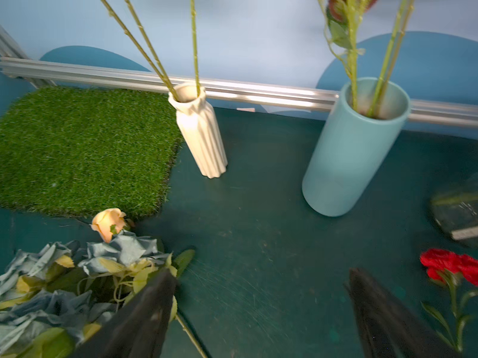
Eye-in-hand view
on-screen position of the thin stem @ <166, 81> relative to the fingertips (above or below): above
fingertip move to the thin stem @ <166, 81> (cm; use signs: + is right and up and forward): [-12, 7, 22]
